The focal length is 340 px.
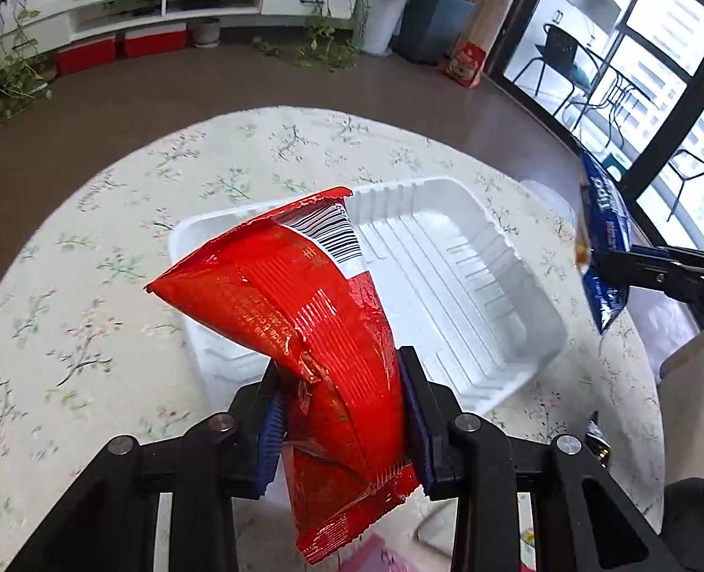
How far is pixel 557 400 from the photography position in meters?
0.246

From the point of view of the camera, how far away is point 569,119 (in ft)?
6.515

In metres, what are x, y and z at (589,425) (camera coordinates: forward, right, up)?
(0.235, 0.211, -0.126)

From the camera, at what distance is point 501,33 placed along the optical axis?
181.9 centimetres

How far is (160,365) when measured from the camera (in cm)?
19.5

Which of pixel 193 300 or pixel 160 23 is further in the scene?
pixel 160 23

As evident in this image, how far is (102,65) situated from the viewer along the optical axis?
1.109 meters

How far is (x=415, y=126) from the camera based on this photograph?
1.347m

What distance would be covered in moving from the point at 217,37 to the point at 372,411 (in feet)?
6.375

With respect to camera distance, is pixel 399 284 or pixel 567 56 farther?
pixel 567 56

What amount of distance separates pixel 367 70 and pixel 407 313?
172.8cm

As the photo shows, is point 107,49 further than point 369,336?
Yes

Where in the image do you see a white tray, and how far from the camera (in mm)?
(466, 269), 298 mm

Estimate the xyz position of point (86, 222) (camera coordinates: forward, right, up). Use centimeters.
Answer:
(22.6, -22.5, 5.1)

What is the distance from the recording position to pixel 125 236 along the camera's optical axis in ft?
0.761

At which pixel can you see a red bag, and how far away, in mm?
(298, 302), 89 mm

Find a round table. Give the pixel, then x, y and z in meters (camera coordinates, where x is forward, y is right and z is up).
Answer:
(75,269), at (0.203, -0.212, 0.010)

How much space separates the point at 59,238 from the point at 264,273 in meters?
0.252

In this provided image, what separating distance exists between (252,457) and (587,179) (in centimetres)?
21.9

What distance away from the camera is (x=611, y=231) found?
0.537 feet
